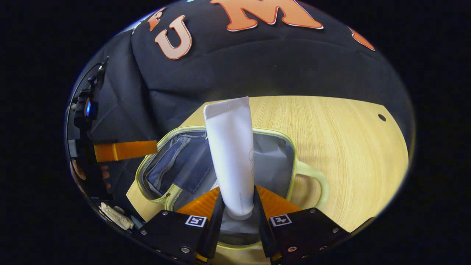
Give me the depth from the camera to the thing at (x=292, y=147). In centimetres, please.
21 centimeters
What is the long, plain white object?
It is a white tube held between the gripper's fingers.
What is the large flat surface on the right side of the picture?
It is a tabletop with a light wood look.
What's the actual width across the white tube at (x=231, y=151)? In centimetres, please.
3 centimeters
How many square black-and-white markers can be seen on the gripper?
Two markers.
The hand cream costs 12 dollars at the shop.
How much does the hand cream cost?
12 dollars
